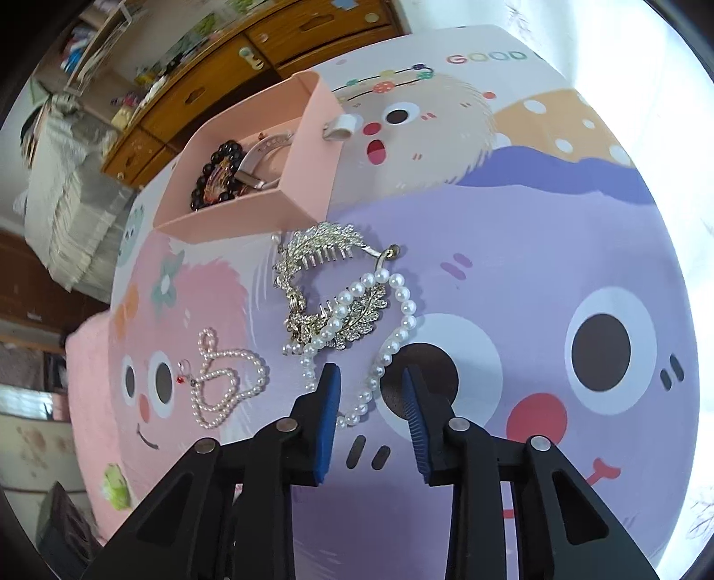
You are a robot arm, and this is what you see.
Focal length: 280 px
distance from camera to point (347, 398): 146 mm
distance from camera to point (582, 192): 120 mm
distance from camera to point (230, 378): 177 mm
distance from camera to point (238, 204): 145 mm
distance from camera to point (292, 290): 160 mm
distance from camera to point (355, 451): 139 mm
